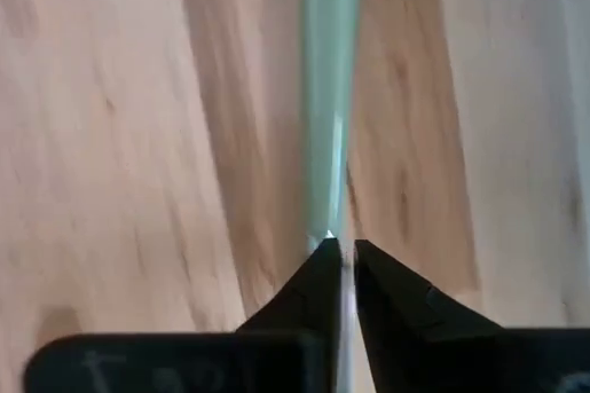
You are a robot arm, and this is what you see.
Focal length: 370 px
Input: Determine the lateral and vertical displacement of the end effector required to align it with the pale green-handled utensil at (327,109) in the gripper frame. Measure in cm.
Output: 0.7 centimetres to the left and 3.6 centimetres up, roughly.
Input: How far forward of the tool tip is the pale green-handled utensil at (327,109), along the tool axis, in cm?
Output: That'd be 3.3 centimetres.
